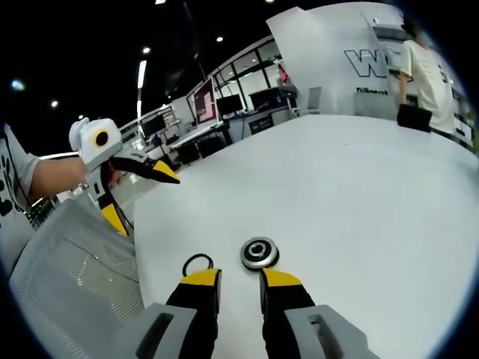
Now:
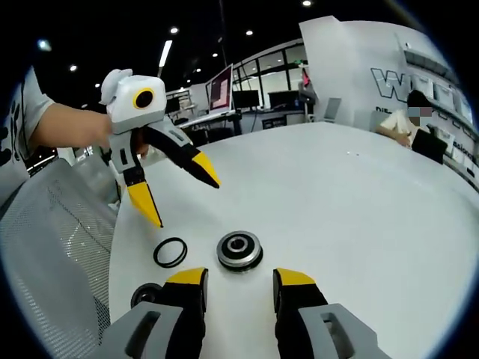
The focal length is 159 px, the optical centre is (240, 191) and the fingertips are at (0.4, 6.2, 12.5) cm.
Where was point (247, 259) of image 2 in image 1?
[266, 260]
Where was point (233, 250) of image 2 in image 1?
[254, 255]
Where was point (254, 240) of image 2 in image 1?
[270, 243]
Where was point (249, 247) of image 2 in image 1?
[267, 250]
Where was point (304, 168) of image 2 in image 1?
[299, 167]
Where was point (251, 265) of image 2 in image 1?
[270, 265]
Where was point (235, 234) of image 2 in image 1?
[254, 241]
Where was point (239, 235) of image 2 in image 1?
[258, 241]
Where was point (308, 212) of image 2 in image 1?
[311, 208]
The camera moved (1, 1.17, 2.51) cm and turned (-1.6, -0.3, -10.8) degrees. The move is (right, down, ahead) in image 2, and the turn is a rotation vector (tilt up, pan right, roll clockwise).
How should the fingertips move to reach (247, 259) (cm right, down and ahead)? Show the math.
In image 1: (266, 260)
Lens distortion: small
With the camera's turn undone = (266, 260) rotated by (1.6, 0.3, 10.8) degrees = (254, 259)
Disparity in x = 254 - 247 = 7 px, too small to triangulate
Depth: about 13.0 cm
Right of the camera: about 0.6 cm
Down from the camera: about 6.0 cm
From the fingertips = (right, down, depth) - fingertips = (0.6, 6.0, 13.0) - (0.4, 6.2, 12.5) = (0.2, -0.2, 0.5) cm
Between the fingers? yes
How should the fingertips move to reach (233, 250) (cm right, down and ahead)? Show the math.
In image 1: (254, 255)
Lens distortion: too large to triangulate
Depth: about 13.6 cm
Right of the camera: about -0.7 cm
Down from the camera: about 5.4 cm
From the fingertips = (right, down, depth) - fingertips = (-0.7, 5.4, 13.6) - (0.4, 6.2, 12.5) = (-1.1, -0.8, 1.1) cm
Between the fingers? maybe
